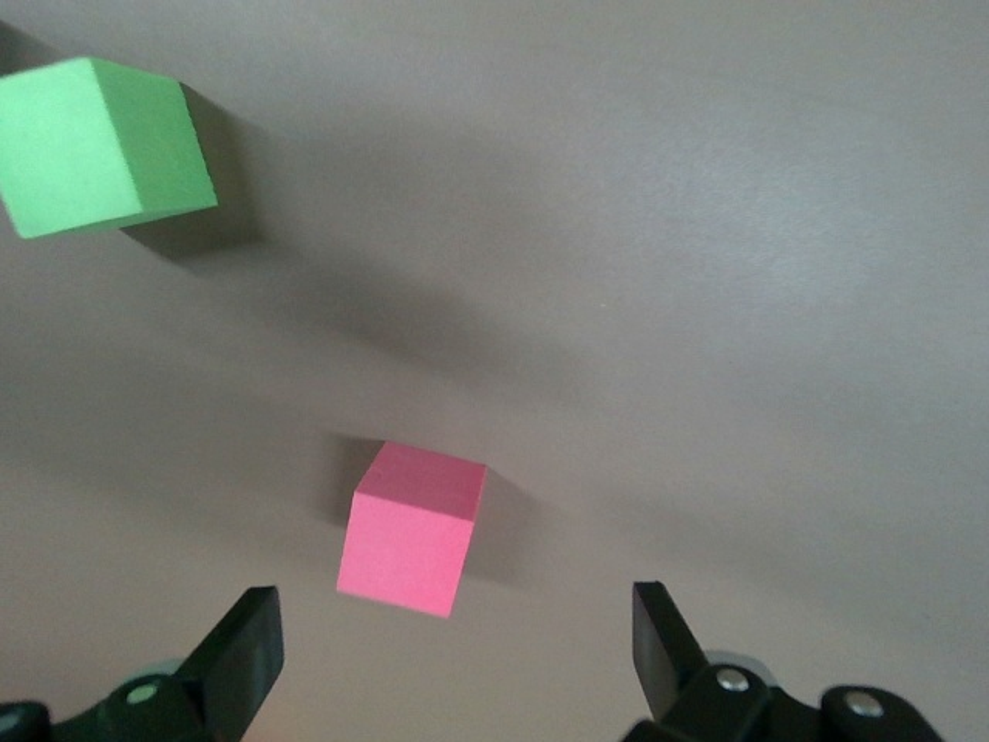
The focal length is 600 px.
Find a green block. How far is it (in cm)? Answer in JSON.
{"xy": [101, 153], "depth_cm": 24.3}
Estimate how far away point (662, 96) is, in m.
0.274
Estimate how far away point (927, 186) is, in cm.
27.6
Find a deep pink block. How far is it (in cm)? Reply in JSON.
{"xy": [418, 498], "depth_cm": 28.9}
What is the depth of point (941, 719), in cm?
36.9
